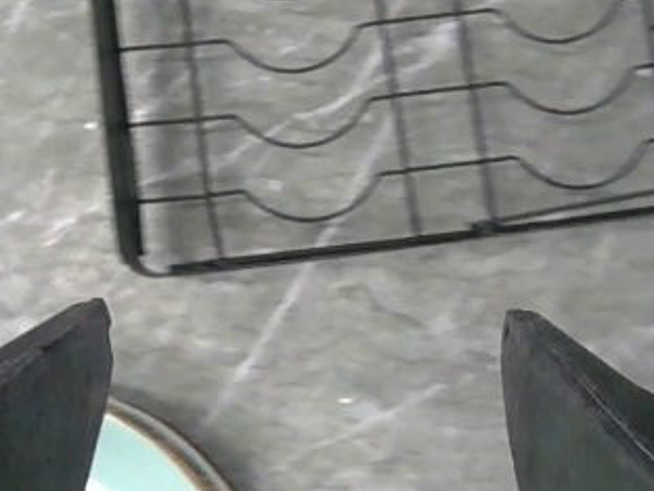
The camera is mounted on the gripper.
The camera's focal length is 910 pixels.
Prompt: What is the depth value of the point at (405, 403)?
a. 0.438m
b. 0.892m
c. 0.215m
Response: a.

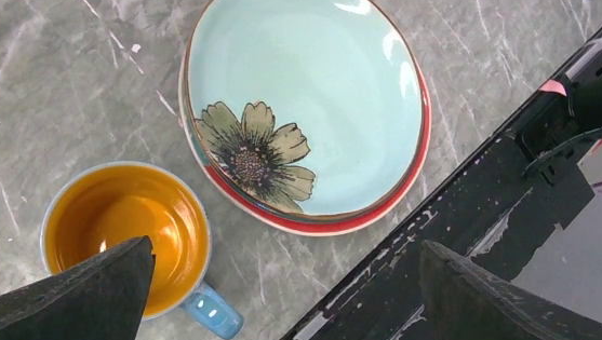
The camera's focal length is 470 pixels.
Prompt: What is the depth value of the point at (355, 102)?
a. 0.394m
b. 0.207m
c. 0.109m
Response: a.

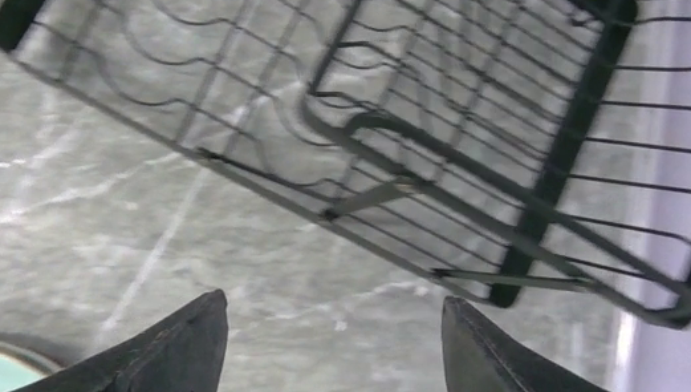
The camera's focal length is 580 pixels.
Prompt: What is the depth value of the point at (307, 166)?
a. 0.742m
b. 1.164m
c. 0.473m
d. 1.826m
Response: c.

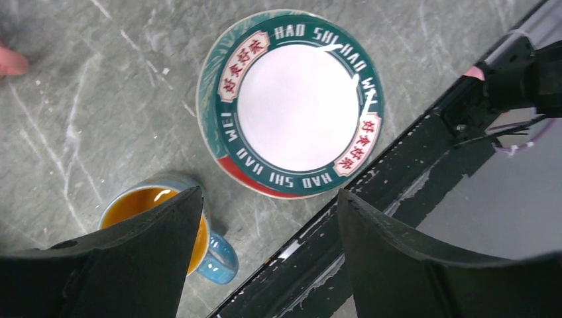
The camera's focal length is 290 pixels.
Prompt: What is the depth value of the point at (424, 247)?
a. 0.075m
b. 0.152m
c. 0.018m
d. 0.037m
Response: a.

